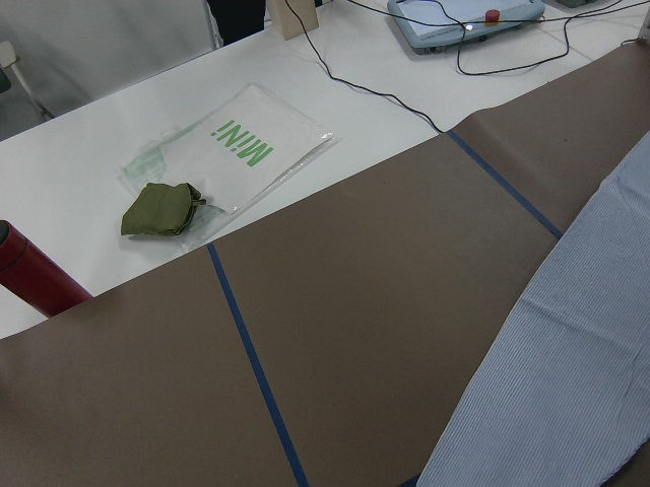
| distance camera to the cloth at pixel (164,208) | 82.9 cm. |
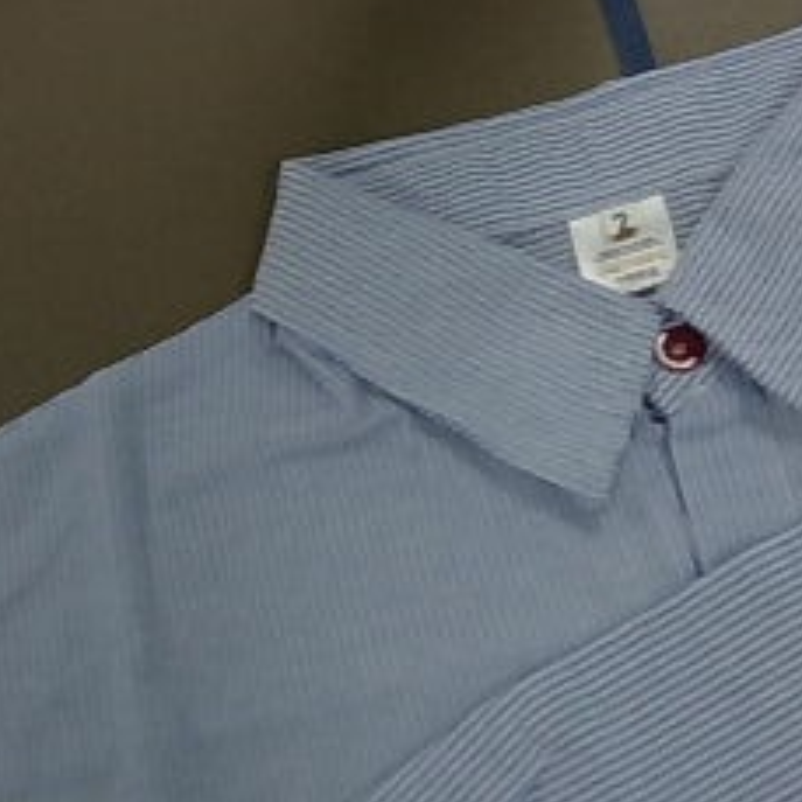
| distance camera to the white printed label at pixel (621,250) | 41.9 cm. |
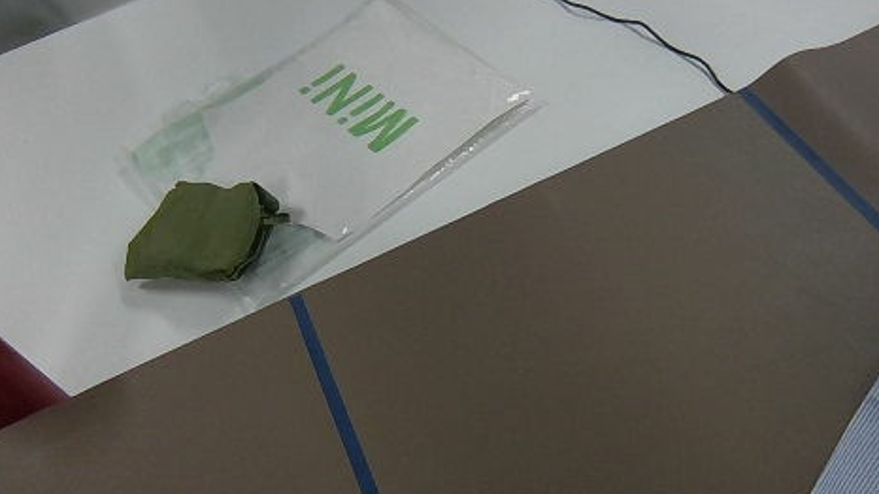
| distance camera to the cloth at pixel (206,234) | 80.7 cm. |
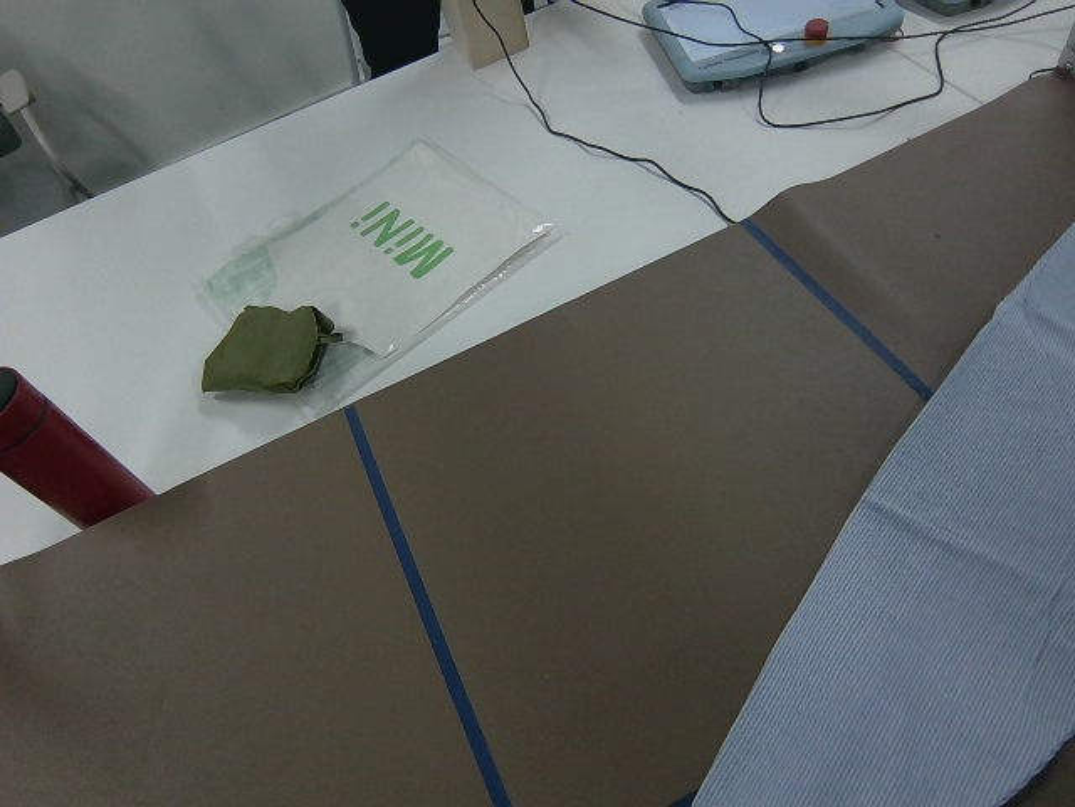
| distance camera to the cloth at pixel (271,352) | 82.7 cm. |
